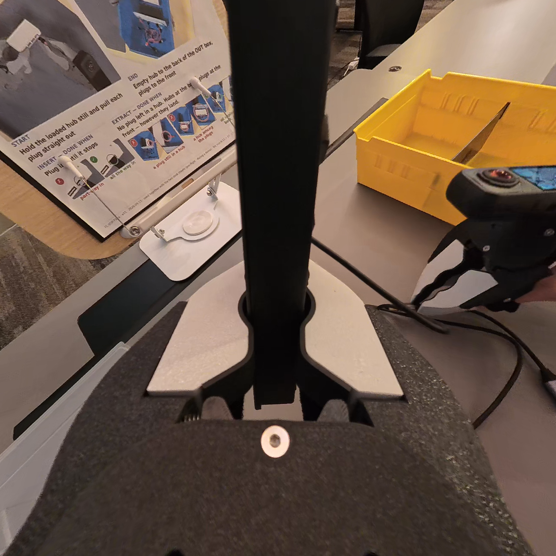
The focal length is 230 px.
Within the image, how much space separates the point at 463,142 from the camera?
17.27 inches

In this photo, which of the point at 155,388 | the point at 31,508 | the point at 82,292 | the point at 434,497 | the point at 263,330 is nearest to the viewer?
the point at 434,497

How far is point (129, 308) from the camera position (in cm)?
40.5

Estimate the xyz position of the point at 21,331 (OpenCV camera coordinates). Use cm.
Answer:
(-151.3, 31.3, 137.5)

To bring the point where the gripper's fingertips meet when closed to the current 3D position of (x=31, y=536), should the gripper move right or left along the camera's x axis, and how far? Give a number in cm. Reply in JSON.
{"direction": "left", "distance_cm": 4.1}

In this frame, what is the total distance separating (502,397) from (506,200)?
0.217m

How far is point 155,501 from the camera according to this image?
0.041 metres

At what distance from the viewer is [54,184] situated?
24.6 centimetres

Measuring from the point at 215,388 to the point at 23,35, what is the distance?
13.72 inches

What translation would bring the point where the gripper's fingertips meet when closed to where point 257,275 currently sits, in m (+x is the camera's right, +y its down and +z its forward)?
(-0.006, 0.008, -0.068)

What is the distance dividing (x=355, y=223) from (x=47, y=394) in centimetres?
55.7

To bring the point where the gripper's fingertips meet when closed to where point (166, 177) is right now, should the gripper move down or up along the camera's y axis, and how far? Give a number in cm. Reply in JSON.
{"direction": "up", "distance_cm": 12.1}

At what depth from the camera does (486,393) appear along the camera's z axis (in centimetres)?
25.9

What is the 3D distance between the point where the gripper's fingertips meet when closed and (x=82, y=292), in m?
0.477

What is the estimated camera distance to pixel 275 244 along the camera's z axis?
7.0cm

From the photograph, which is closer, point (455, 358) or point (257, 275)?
point (257, 275)

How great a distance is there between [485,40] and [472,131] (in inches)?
21.92

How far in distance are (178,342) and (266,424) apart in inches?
1.57

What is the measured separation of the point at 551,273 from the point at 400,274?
6.36 inches

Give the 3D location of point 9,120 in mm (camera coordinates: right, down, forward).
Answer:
(-247, -145, 215)

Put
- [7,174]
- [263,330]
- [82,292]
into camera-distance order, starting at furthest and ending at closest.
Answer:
1. [82,292]
2. [7,174]
3. [263,330]

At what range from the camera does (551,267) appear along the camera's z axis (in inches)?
7.66

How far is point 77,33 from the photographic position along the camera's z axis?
0.222 metres

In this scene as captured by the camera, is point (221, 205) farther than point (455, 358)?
Yes

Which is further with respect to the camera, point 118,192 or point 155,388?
point 118,192

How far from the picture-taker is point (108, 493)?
4.2 centimetres

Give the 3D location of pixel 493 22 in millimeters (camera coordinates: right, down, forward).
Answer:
(667, -792, 722)
